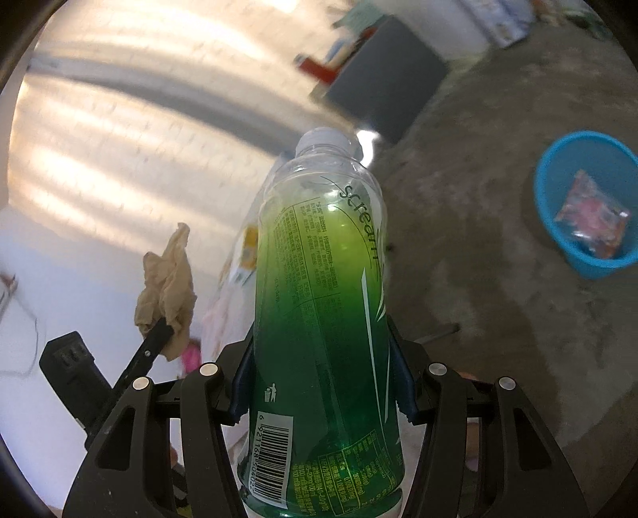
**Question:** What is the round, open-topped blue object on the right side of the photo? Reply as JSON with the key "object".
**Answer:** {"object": "bucket"}

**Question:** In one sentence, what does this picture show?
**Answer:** It shows a black gripper holding a green-labelled plastic bottle above a grey floor in a cluttered room.

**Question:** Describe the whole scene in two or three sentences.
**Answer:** A black gripper holds a plastic bottle with a green label and a white cap, seen close up through a wide-angle lens. A second black gripper on the left holds a crumpled piece of brown material. Behind them are a worn grey floor, a blue bucket with a plastic packet in it, and a bright, pale ridged surface.

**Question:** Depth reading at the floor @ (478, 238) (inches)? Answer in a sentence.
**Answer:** The depth is 22.4 inches.

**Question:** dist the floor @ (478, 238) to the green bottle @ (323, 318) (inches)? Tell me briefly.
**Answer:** About 25.1 inches.

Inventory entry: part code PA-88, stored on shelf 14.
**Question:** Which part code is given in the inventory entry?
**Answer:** The part code is PA-88.

